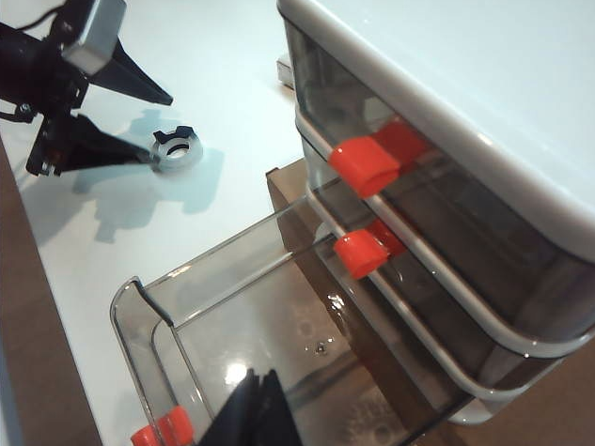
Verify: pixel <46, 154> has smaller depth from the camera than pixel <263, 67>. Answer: Yes
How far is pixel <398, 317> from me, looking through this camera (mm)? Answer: 216 mm
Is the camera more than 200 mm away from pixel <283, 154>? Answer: Yes
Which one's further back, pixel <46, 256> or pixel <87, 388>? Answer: Pixel <46, 256>
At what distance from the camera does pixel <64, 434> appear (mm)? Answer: 302 mm
